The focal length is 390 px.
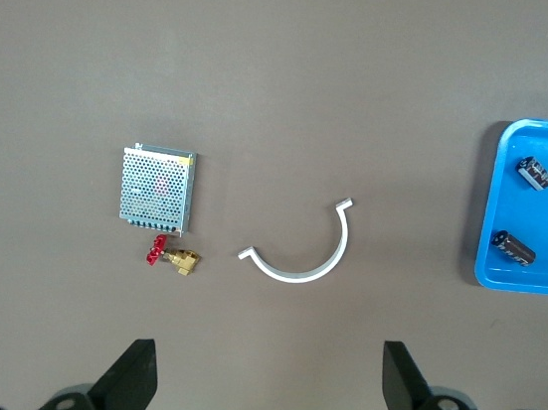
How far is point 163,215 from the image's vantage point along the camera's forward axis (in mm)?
602

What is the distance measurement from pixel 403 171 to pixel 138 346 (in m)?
0.526

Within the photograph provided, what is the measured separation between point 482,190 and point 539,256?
0.147m

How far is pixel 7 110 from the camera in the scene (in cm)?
62.7

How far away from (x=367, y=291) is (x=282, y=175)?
0.238 metres

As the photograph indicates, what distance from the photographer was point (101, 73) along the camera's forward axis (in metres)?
0.605

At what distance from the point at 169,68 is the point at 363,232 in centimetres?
39.3

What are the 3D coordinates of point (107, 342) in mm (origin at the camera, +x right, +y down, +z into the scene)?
(-293, 245, 686)

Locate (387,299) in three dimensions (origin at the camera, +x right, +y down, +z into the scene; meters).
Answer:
(0.190, 0.158, 0.630)

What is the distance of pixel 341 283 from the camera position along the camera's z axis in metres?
0.632

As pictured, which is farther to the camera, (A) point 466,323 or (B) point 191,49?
(A) point 466,323

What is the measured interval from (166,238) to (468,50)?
0.549m

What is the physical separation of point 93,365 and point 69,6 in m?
0.594

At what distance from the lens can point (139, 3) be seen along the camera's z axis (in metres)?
0.583

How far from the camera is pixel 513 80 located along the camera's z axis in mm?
556

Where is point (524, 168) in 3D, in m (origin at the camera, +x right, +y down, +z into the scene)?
(0.370, -0.055, 0.549)

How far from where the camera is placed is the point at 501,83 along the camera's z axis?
558 mm

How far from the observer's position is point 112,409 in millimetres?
117

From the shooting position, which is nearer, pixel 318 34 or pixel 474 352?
pixel 318 34

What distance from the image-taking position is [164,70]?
0.596 metres

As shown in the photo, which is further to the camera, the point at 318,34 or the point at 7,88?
the point at 7,88
